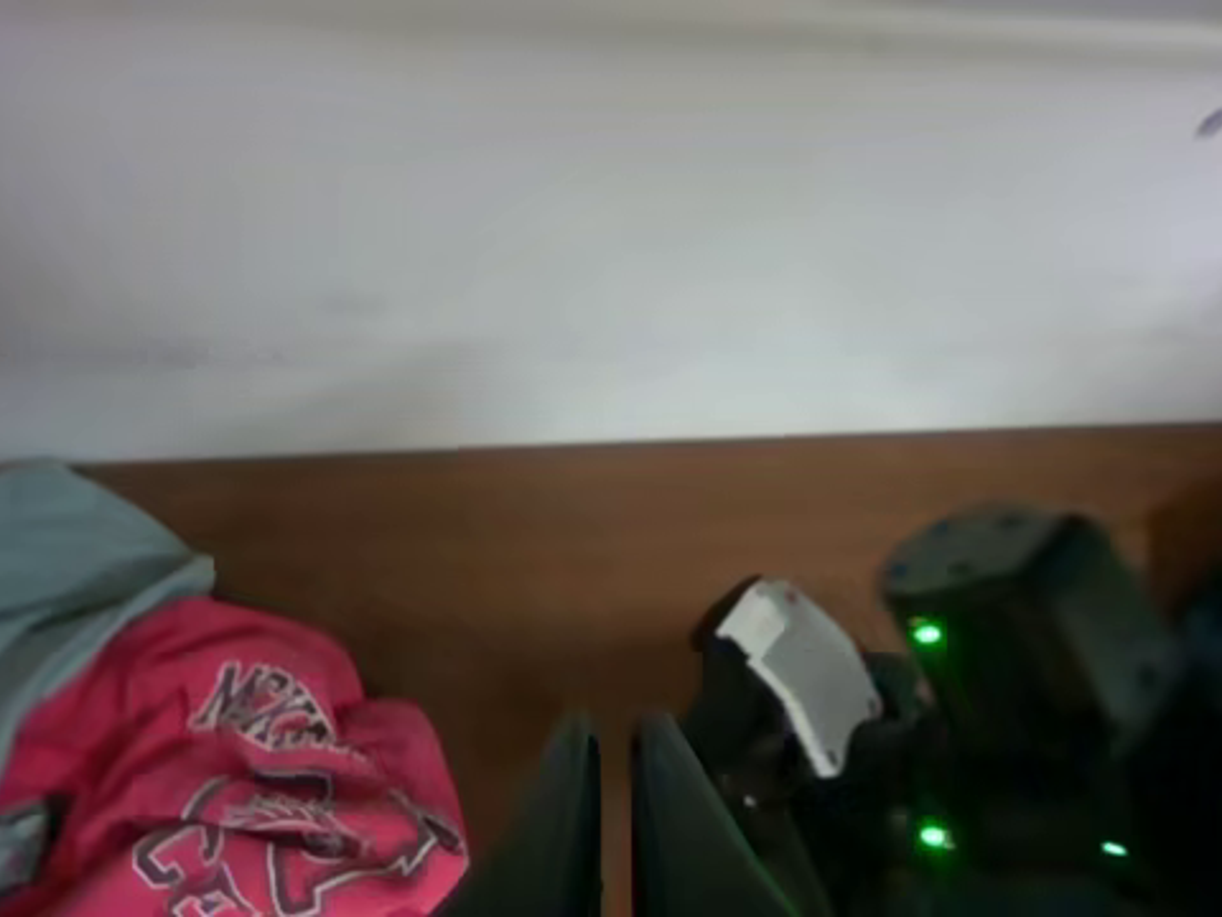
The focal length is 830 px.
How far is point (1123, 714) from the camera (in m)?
0.233
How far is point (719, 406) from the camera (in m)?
0.688
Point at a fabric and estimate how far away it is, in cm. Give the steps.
Location: (245, 785)
Edges: (11, 757), (441, 757)
Span in the image = 441 − 11 = 430 px
True span ≈ 25.4 cm
Distance = focal length × true span ÷ span in the image = 830 × 25.4 ÷ 430 = 49.0 cm
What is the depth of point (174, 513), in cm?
62.2
